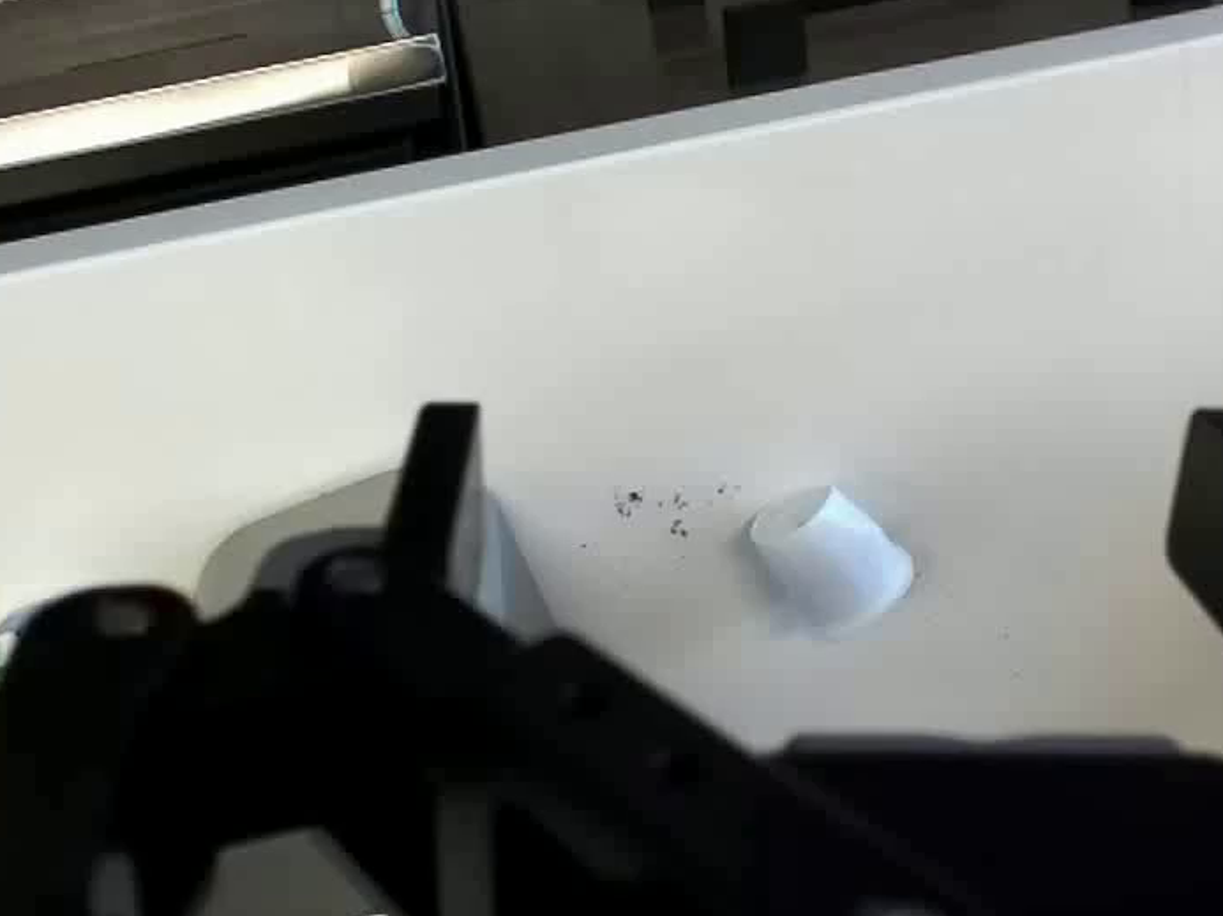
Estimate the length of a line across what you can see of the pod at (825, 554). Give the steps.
Actual span ≈ 5.6 cm
Opposite edges: (794, 493), (861, 623)
Apparent span = sqrt((861 - 794)^2 + (623 - 493)^2) = 146 px
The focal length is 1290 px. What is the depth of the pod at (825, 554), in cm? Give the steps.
Distance from the camera = focal length * actual span / apparent span = 1290 * 5.6 / 146 = 49.5 cm
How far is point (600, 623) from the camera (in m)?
0.523
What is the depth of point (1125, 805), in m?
0.090
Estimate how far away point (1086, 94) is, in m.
0.461
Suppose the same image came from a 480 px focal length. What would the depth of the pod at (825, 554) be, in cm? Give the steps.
Distance from the camera = focal length * actual span / apparent span = 480 * 5.6 / 146 = 18.4 cm
